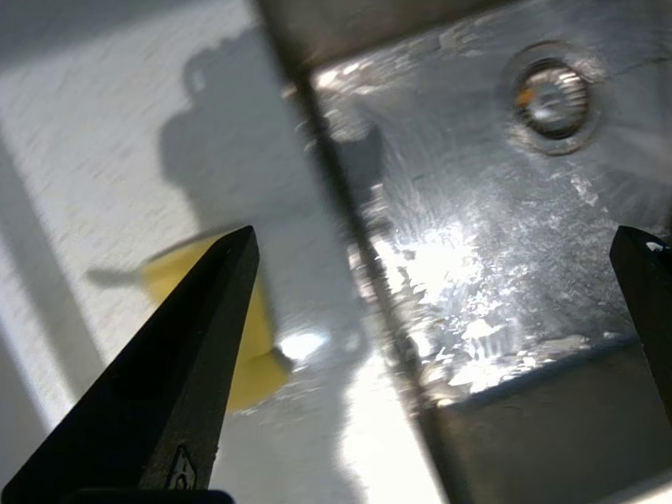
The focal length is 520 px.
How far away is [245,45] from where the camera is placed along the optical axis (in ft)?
1.05

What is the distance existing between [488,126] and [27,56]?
0.39m

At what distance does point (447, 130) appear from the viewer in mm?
514

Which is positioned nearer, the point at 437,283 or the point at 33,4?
the point at 33,4

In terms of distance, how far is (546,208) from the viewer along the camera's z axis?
1.701 feet

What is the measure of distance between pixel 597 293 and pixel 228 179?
1.331ft

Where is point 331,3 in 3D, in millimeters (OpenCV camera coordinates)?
(-2, -206, 432)

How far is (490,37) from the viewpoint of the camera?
0.51 meters

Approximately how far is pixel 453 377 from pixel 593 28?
39.0cm

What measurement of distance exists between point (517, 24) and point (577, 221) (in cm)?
21.1

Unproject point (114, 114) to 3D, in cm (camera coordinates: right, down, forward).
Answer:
(-13.0, -8.2, 32.4)

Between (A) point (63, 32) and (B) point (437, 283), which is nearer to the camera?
(A) point (63, 32)

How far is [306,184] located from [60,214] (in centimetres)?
14.8

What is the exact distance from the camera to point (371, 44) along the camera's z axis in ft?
1.64

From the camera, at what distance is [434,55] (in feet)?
1.67

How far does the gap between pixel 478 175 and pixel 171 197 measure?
31.3 cm

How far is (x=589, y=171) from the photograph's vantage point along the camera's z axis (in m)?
0.52

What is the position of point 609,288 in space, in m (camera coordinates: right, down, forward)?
(0.293, 0.039, 0.521)

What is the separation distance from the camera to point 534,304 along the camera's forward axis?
1.721 ft

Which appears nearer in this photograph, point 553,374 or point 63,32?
point 63,32

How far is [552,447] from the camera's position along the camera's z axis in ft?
1.34
